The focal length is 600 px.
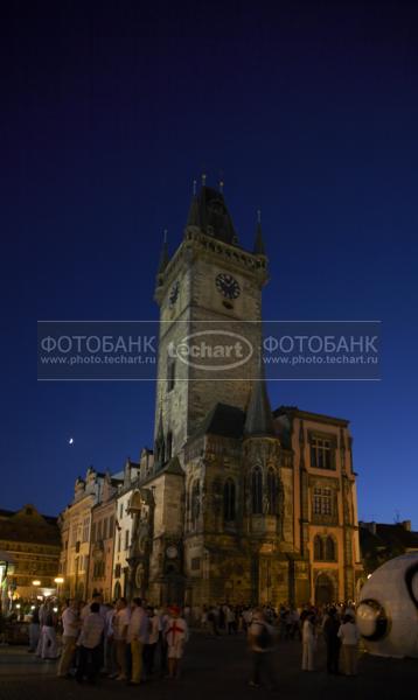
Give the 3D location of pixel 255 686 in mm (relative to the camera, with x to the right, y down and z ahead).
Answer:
(955, 6974, 12438)

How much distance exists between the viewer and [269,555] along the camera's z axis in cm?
3522

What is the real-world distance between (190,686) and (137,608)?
1.98 meters

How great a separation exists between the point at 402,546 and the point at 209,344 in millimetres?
26050

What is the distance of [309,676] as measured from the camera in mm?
14398

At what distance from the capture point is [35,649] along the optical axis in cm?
1969

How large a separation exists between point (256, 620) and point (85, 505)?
53943 millimetres

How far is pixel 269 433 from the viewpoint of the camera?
123 ft

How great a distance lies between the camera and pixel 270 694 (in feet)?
37.7

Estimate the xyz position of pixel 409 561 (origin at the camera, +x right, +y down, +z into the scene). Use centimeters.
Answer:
(561, 594, 1684)

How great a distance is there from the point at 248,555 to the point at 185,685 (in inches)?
939

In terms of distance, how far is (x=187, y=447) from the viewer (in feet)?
134

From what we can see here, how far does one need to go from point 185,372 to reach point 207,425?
640 cm

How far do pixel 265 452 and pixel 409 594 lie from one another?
21.4m

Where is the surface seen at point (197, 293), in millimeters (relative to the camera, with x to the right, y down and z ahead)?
(-875, -4466, 47375)

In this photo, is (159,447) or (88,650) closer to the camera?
(88,650)

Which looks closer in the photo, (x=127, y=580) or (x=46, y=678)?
(x=46, y=678)

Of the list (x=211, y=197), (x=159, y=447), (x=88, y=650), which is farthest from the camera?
(x=211, y=197)

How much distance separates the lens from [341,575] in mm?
39594

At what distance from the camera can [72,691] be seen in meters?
11.4

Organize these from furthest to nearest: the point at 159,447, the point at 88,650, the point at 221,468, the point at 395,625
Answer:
the point at 159,447 → the point at 221,468 → the point at 395,625 → the point at 88,650

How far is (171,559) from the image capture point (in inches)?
1485

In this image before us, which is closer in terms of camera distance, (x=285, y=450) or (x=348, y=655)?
(x=348, y=655)
